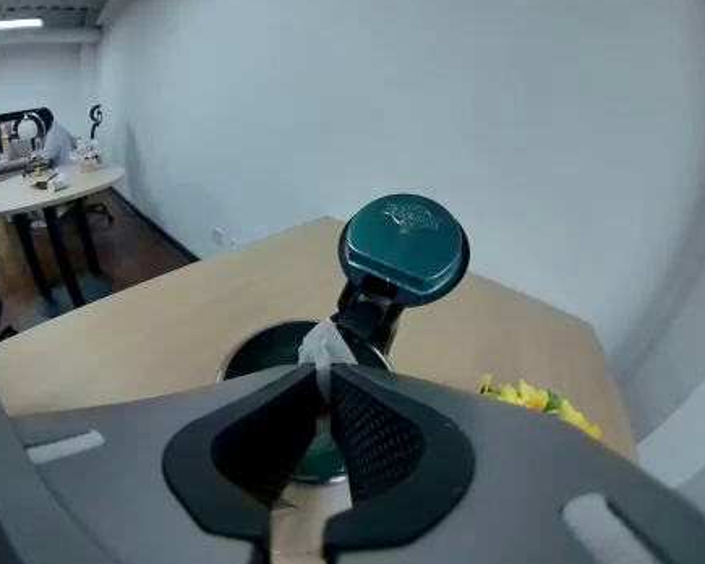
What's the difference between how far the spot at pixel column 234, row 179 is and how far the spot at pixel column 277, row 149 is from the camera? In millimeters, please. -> 194mm
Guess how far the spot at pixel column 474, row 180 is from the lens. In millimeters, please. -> 663mm
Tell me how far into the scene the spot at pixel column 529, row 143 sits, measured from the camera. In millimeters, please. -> 547mm
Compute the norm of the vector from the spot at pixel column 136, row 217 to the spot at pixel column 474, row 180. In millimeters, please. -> 3195mm
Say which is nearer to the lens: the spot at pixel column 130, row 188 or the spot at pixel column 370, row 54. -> The spot at pixel column 370, row 54
